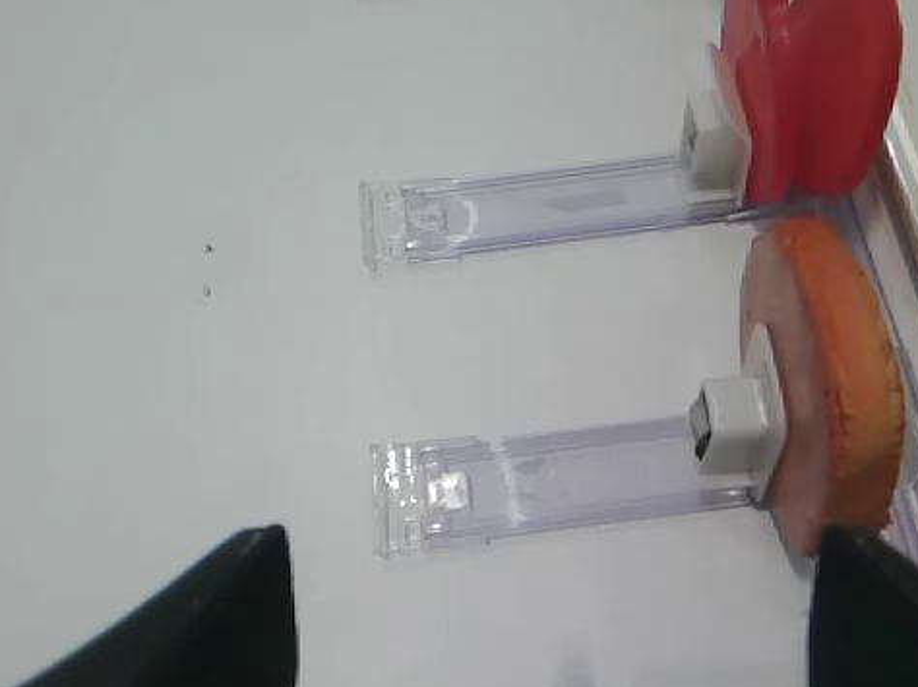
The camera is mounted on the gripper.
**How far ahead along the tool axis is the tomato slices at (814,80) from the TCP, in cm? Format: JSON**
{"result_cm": 22.3}

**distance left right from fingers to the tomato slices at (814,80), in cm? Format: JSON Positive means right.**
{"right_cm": 9.1}

